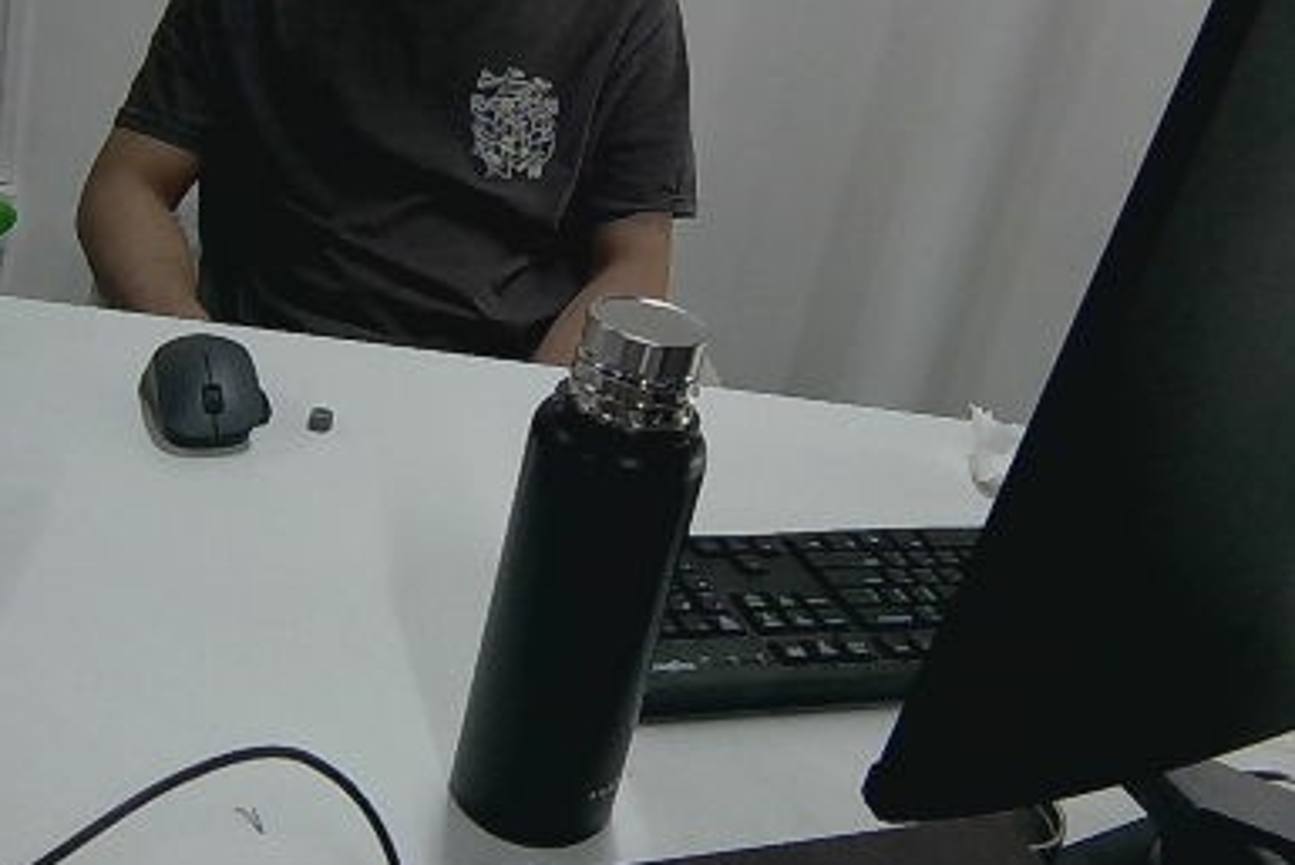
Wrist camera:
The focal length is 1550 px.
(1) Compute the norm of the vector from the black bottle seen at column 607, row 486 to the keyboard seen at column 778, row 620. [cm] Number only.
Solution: 26.2
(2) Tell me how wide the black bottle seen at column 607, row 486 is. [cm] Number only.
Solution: 6.3
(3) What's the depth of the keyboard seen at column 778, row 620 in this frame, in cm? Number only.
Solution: 80.8
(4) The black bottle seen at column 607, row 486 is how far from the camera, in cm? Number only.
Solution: 58.2
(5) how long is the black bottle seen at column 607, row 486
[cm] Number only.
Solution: 23.0
